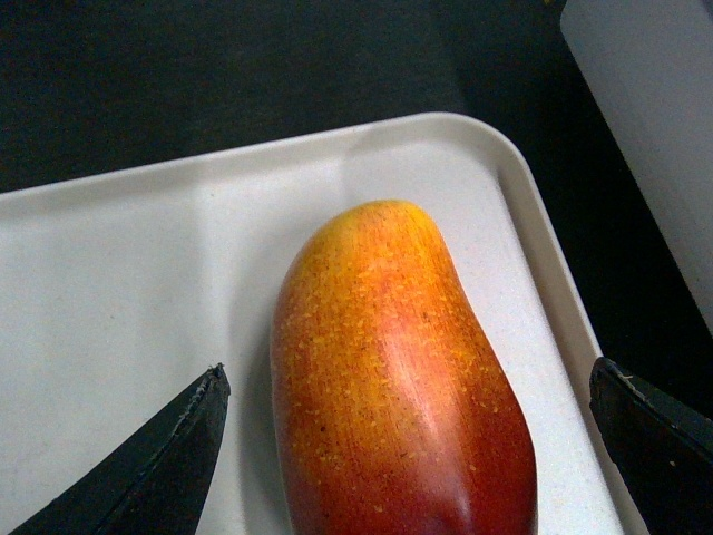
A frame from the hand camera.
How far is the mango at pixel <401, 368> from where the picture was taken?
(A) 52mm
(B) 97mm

B

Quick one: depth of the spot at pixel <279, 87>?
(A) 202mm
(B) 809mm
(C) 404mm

A

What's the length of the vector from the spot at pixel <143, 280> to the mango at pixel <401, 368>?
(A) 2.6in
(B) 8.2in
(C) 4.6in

C

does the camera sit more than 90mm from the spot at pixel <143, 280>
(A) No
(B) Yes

B

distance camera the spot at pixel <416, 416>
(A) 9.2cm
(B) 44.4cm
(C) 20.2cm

A

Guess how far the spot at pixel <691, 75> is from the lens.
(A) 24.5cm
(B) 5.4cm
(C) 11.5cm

C

